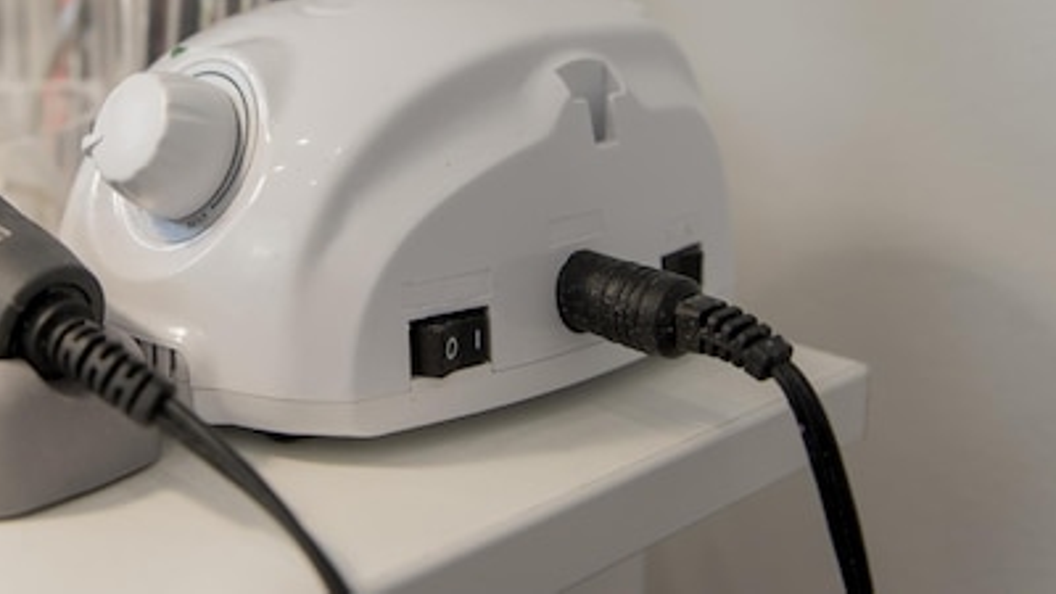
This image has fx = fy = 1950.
> From the camera's point of view, is pixel (806,183) or pixel (257,151) farther away?
Pixel (806,183) is the more distant one.
> Quick one: depth of the white plastic casing at (407,199)? Answer in mm.
453 millimeters.
> Compute the depth of pixel (297,389) in camera coordinates. Answer in mm.
Approximately 446 millimeters.
